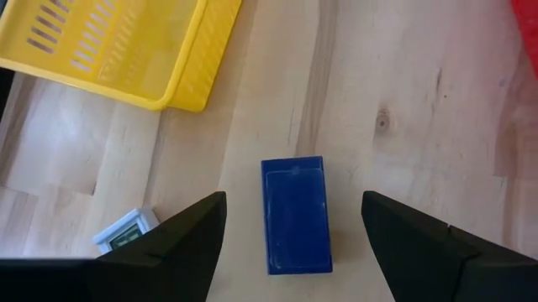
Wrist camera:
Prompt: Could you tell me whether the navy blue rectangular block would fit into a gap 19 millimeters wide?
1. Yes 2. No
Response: 2. No

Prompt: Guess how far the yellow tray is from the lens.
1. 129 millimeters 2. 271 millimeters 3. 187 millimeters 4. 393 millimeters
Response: 3. 187 millimeters

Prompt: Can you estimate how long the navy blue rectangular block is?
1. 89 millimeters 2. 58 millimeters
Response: 2. 58 millimeters

